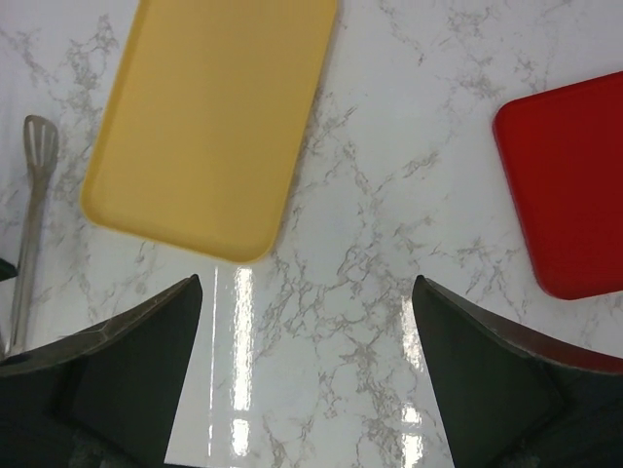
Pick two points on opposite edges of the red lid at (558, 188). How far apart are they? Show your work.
Actual span: about 18.8 cm
Edge pixels: (558, 89), (558, 296)
Apparent span = 296 - 89 = 207 px
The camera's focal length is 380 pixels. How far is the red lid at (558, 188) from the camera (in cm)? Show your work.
Distance = focal length * actual span / apparent span = 380 * 18.8 / 207 = 34.5 cm
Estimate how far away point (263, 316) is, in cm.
37.1
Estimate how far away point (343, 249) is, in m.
0.366
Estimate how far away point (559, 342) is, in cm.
8.2
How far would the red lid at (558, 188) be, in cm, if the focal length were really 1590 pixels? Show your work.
Distance = focal length * actual span / apparent span = 1590 * 18.8 / 207 = 144.4 cm
